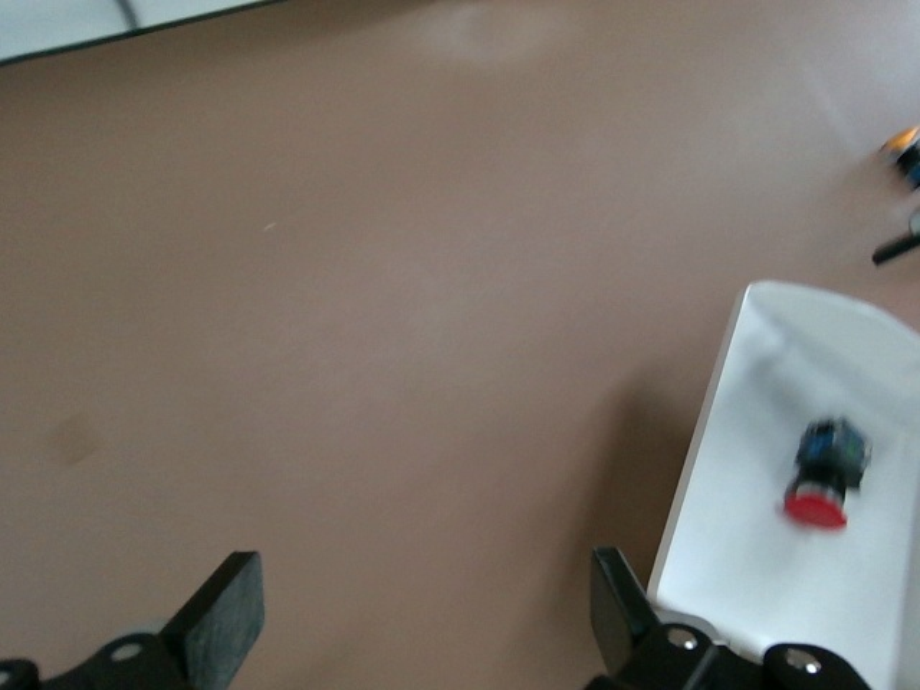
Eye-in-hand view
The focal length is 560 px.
Lining my fingers up with the drawer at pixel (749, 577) takes a sideways move of 21.3 cm to the right.
Measured sideways from the fingers, the position of the button is 28.3 cm to the right.
In this camera frame, the fingers aim at the drawer once they move down.
The remaining forward travel before the fingers are even with the drawer is 22.0 cm.
